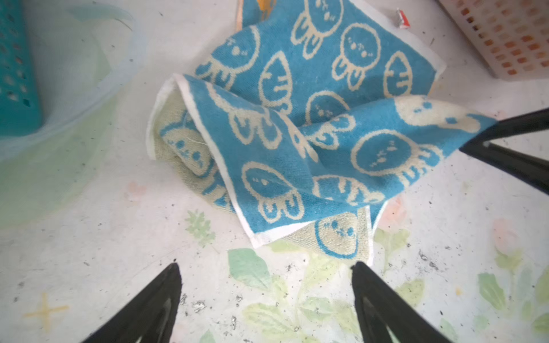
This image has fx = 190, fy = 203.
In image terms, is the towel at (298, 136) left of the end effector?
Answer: No.
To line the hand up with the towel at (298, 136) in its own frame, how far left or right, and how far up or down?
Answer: 0.029 m right, 0.032 m up.
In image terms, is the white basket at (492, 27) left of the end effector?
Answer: No.
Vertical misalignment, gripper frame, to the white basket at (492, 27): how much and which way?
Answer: 0.117 m up.
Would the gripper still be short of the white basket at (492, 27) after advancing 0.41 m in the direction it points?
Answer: No.
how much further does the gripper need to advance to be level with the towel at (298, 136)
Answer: 0.104 m.
